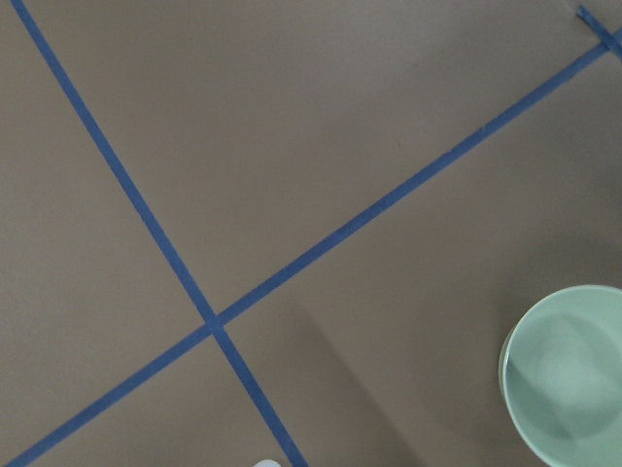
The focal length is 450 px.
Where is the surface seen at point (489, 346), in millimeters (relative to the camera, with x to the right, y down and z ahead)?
(133, 83, 338)

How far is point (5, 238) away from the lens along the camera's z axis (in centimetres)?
38.6

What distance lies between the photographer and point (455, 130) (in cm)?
37.4

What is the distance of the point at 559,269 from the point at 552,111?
13.1 centimetres

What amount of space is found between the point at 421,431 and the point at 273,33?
352mm

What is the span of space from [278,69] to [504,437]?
344 mm

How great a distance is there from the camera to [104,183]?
1.277ft

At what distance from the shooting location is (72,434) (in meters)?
0.348

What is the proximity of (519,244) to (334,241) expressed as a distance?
143 millimetres

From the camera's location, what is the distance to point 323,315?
0.352 m

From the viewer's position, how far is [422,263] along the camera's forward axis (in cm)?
35.4

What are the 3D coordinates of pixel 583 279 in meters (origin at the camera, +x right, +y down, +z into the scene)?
(0.207, 0.033, 0.343)

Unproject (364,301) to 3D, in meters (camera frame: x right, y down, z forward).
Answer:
(0.042, 0.051, 0.352)

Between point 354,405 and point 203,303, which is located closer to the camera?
point 354,405

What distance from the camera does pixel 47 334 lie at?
0.366m

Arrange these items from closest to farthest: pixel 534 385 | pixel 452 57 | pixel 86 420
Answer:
pixel 534 385 < pixel 86 420 < pixel 452 57

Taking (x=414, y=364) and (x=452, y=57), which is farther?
(x=452, y=57)

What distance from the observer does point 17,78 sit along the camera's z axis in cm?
41.7

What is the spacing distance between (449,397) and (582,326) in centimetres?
11.1

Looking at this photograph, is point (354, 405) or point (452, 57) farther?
point (452, 57)

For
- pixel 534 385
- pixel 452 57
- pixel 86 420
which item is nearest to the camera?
pixel 534 385

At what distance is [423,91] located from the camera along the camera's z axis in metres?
0.383

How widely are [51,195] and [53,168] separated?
24 millimetres
